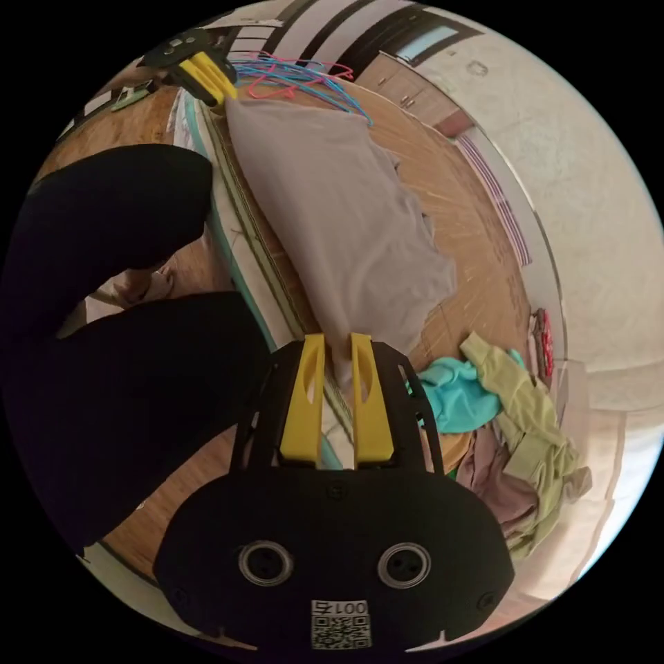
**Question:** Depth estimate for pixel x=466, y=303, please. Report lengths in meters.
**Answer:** 0.417 meters

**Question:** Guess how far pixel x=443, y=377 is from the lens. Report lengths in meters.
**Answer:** 0.244 meters

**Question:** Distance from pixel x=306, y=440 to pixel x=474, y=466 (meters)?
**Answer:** 0.398 meters

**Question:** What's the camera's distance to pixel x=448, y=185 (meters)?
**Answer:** 0.530 meters

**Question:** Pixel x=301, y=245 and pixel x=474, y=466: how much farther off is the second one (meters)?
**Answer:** 0.087 meters

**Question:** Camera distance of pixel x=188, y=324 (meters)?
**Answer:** 0.142 meters

